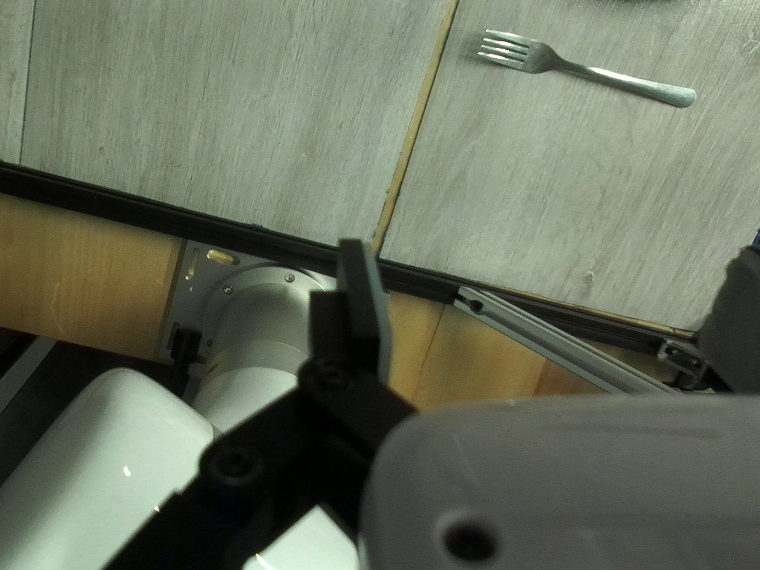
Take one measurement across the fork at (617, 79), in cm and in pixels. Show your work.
True size ≈ 17.4 cm
Endpoints: (482, 42), (694, 100)
Apparent size = √((694 - 482)² + (100 - 42)²) = 220 px
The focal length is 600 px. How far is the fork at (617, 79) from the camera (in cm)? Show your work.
Distance = focal length × true size / apparent size = 600 × 17.4 / 220 = 47.5 cm
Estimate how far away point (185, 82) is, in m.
0.480
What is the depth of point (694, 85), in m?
0.470
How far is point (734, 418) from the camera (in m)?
0.078
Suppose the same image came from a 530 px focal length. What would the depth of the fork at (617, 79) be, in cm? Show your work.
Distance = focal length × true size / apparent size = 530 × 17.4 / 220 = 41.9 cm
